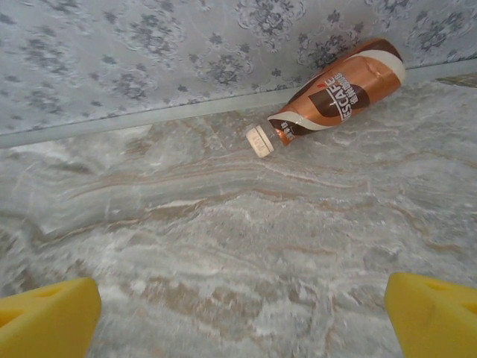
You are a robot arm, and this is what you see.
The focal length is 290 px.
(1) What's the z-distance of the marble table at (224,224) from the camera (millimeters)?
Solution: 309 millimeters
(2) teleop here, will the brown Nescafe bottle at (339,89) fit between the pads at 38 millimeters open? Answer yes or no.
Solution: no
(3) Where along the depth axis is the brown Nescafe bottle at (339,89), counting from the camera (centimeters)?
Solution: 27.6 centimeters
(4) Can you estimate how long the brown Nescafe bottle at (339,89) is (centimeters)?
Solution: 16.3 centimeters
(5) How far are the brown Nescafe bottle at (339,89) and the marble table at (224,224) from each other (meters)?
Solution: 0.177 meters
